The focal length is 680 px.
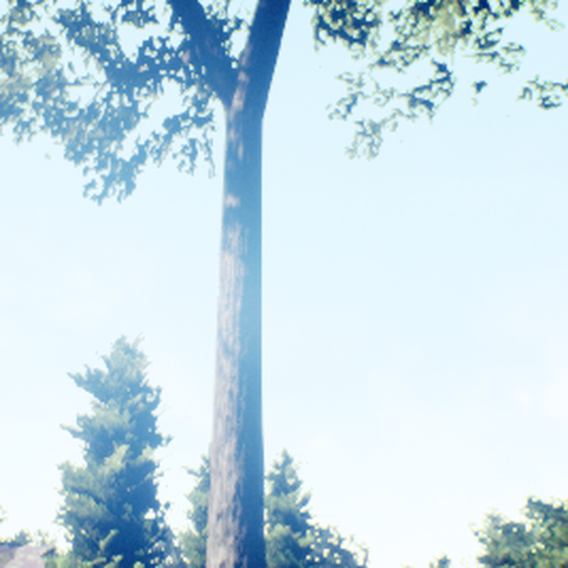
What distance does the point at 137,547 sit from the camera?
79.5 feet

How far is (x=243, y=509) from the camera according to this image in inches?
272

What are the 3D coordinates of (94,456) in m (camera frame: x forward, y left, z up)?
(25.39, 7.47, -6.72)

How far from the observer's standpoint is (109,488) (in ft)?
80.5

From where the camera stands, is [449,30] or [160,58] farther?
[449,30]

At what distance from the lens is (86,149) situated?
35.7ft

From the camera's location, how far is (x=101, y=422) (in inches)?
1014

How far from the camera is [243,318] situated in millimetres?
7781

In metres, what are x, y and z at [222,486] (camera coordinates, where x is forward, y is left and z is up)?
(6.98, 0.69, -2.09)

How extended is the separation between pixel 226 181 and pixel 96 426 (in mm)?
20100

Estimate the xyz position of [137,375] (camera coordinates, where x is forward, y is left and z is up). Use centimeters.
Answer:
(2781, 632, -386)

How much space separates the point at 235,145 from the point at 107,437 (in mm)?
20597

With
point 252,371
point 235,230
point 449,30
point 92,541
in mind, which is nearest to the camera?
point 252,371

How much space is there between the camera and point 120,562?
23832 millimetres

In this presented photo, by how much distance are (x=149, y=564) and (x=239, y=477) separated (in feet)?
64.7

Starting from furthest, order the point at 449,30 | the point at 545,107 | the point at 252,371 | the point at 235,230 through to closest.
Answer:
1. the point at 449,30
2. the point at 545,107
3. the point at 235,230
4. the point at 252,371

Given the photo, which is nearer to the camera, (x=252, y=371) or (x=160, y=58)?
(x=252, y=371)

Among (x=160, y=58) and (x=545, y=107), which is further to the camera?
(x=545, y=107)

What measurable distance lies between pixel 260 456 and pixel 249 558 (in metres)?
1.07

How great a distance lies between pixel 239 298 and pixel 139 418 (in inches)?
832

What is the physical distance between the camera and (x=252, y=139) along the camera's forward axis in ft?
29.2

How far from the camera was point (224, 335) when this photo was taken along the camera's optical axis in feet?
25.3

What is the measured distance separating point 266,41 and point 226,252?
3.13 metres
